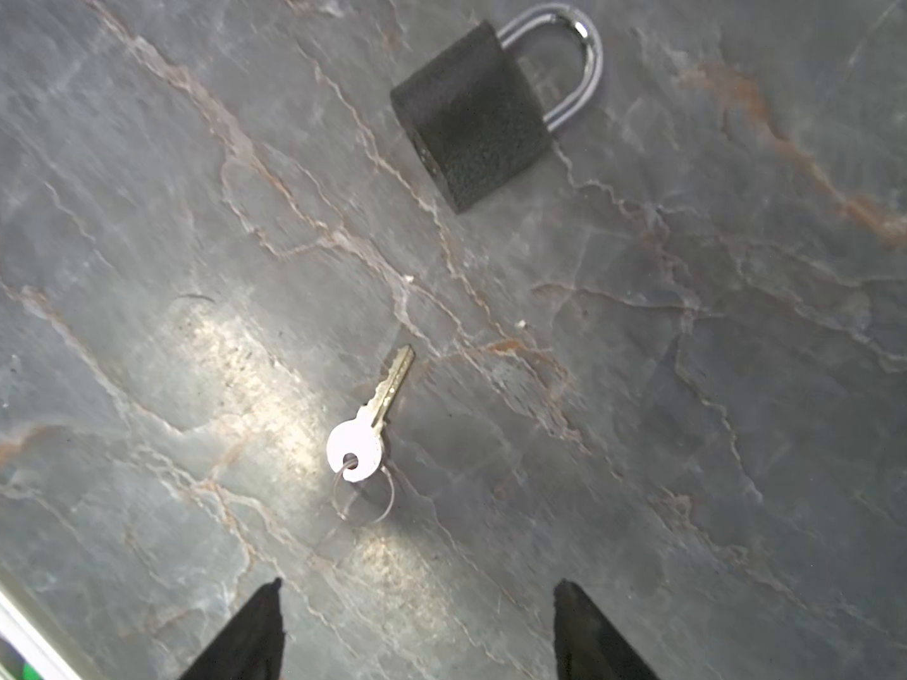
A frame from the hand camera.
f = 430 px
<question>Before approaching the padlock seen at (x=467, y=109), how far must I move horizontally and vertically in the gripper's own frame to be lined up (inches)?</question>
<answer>It's 0.5in to the right and 3.7in up.</answer>
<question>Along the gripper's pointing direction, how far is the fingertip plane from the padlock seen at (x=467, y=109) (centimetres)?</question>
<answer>5.6cm more.</answer>
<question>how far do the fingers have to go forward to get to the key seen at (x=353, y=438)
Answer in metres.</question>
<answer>That'd be 0.041m.</answer>
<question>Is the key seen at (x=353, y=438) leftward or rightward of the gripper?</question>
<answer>left</answer>
